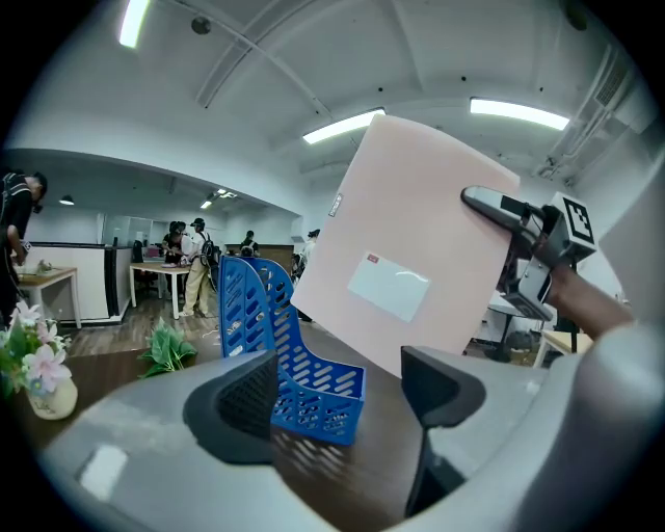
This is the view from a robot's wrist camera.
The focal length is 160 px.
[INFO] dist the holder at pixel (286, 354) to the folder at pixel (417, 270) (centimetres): 27.4
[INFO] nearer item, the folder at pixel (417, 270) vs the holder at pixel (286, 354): folder
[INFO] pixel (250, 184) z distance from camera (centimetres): 233.2
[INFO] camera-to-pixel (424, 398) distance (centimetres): 6.1
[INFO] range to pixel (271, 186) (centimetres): 266.5
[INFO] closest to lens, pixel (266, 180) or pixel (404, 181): pixel (404, 181)
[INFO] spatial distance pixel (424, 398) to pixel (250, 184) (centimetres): 317.7
